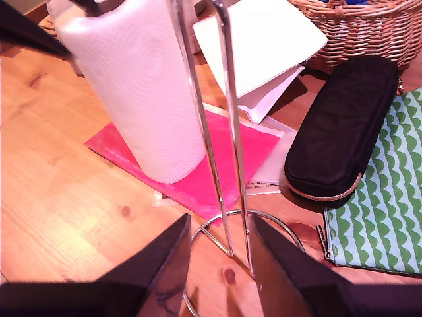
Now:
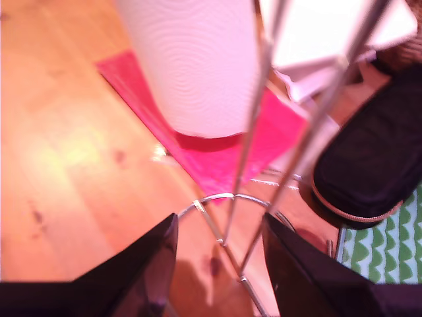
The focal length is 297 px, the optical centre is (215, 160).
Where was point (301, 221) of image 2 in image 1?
[290, 217]
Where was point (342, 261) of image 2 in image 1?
[331, 238]
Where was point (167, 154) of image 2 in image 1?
[165, 198]
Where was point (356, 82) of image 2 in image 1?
[302, 92]
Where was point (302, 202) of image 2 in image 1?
[286, 201]
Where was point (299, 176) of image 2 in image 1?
[277, 181]
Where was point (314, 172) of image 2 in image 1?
[285, 172]
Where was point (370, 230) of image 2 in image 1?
[346, 205]
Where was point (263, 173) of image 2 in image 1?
[248, 188]
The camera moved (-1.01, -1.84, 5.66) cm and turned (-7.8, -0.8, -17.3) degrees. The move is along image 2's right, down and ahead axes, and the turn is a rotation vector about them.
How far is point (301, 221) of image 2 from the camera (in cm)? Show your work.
Match in image 1: (290, 217)
Lens distortion: small
Without the rotation = (290, 217) rotated by (7.8, 0.8, 17.3) degrees = (279, 196)
Parallax in y = 196 − 221 = -25 px
Pixels from centre = 196 − 160 = 36 px
Depth = (focal length × move down − pixels from centre × move ahead) / parallax = (297 × (-1.84) − 36 × 5.66) / (-25) = (-546.48 − 203.76) / (-25) = -750.24 / (-25) = 30.0 cm
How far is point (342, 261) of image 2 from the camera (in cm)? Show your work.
Match in image 1: (331, 238)
Lens distortion: small
Without the rotation = (331, 238) rotated by (7.8, 0.8, 17.3) degrees = (310, 227)
Parallax in y = 227 − 261 = -34 px
Pixels from centre = 227 − 160 = 67 px
Depth = (focal length × move down − pixels from centre × move ahead) / parallax = (297 × (-1.84) − 67 × 5.66) / (-34) = (-546.48 − 379.22) / (-34) = -925.7 / (-34) = 27.2 cm
